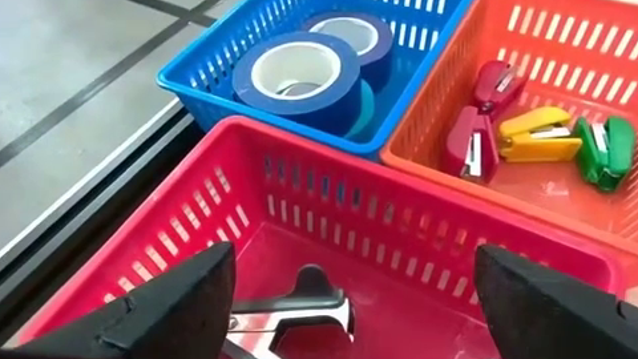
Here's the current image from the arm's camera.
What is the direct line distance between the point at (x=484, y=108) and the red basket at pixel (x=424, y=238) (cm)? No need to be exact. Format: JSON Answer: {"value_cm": 11}
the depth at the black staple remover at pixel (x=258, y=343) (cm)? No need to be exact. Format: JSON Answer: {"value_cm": 15}
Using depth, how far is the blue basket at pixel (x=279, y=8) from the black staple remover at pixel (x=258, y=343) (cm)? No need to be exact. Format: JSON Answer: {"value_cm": 20}
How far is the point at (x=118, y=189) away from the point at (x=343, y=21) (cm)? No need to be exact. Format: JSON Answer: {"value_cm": 17}
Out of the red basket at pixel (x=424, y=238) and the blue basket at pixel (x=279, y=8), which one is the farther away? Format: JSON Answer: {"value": "blue basket"}
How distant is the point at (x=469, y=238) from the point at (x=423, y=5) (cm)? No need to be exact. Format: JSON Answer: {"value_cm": 17}
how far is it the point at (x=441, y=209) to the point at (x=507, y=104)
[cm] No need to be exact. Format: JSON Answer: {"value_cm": 12}
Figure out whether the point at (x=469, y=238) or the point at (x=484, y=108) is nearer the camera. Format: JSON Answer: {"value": "point at (x=469, y=238)"}
